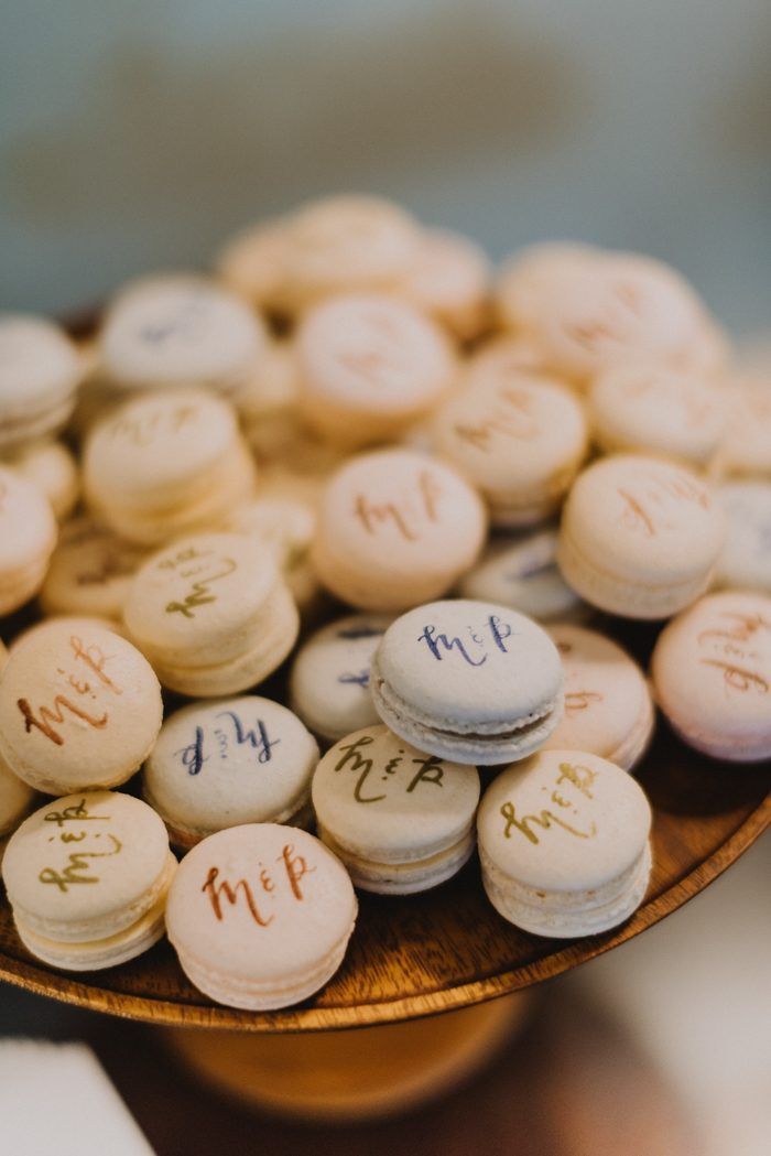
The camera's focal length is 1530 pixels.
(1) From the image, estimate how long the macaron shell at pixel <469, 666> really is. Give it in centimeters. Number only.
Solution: 4.3
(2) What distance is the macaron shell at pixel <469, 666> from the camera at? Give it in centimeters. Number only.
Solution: 35.0
